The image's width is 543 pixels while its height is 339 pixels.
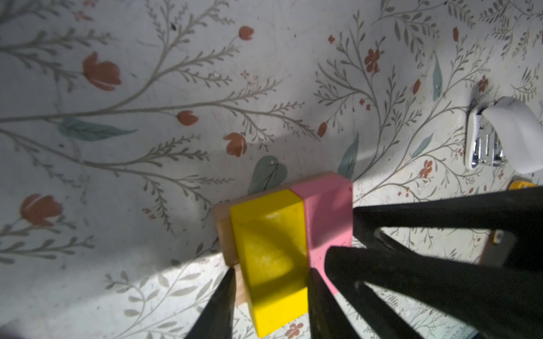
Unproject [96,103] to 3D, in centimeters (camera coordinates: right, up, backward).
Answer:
(-6.6, 2.3, -7.3)

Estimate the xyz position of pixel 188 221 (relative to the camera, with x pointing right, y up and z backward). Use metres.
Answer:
(-0.041, -0.024, -0.097)

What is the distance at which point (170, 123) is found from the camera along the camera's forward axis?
0.278 ft

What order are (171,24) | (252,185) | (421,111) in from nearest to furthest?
(171,24), (252,185), (421,111)

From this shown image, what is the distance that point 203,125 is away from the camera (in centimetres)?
9.0

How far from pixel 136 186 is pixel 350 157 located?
12.1cm

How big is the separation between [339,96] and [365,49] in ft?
0.101

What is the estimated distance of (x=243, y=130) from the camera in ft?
0.322

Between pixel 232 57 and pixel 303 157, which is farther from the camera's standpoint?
pixel 303 157

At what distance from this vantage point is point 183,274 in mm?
103

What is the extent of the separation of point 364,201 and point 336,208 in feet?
0.208

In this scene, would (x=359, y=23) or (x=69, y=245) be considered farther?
(x=359, y=23)

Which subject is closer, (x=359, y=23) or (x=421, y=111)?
(x=359, y=23)

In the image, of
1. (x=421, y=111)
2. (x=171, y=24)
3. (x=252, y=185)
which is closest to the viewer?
(x=171, y=24)

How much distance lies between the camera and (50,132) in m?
0.070

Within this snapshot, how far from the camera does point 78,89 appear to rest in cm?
7.1

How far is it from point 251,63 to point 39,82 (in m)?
0.076

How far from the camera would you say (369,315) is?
3.00 inches

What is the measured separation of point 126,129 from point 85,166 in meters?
0.020

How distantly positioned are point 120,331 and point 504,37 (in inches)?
13.40

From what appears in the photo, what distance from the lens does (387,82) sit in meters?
0.129

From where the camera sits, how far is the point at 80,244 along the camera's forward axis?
8.2cm

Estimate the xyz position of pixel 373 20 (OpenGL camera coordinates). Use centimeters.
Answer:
(5.9, 8.1, -11.4)
